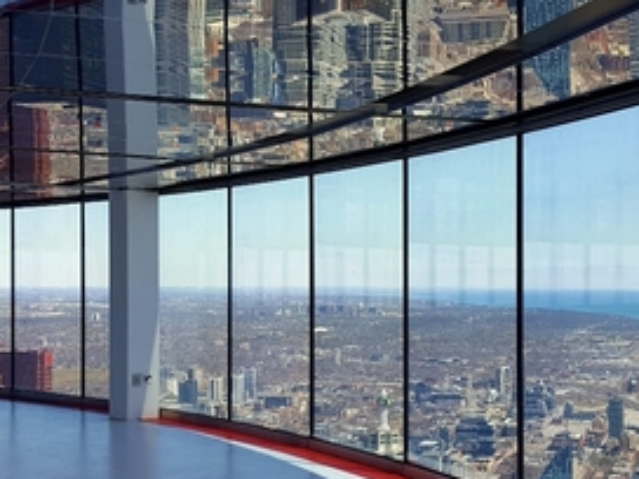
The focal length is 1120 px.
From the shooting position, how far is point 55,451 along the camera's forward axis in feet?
49.2

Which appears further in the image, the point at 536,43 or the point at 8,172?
the point at 8,172

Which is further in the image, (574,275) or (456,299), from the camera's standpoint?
(456,299)

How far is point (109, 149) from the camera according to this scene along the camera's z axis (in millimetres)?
13681

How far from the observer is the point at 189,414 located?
18132 millimetres

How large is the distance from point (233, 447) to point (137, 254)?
4.21 m

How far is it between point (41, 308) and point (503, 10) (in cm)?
1563

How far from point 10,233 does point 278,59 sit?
1412 cm

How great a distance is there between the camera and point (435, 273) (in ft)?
43.8

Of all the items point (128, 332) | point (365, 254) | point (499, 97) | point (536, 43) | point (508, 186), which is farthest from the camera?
point (128, 332)

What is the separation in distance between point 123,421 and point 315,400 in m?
4.19

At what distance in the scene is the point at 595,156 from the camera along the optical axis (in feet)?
36.4

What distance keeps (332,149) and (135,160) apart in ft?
8.88

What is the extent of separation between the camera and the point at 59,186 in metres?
18.9

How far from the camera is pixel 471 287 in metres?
12.9

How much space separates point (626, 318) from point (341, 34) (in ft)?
12.9

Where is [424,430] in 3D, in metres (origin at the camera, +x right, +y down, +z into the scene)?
(1.23, 2.26, 13.09)

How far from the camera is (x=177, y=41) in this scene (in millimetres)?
8960

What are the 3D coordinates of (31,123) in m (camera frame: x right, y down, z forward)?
(-3.05, -1.24, 12.21)

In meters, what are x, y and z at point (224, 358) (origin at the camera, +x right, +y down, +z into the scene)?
(-1.47, 1.85, 17.55)

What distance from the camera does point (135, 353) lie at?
1804 centimetres

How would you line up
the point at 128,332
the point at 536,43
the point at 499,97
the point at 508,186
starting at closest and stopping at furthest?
the point at 536,43
the point at 499,97
the point at 508,186
the point at 128,332

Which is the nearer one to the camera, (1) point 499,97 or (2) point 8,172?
(1) point 499,97
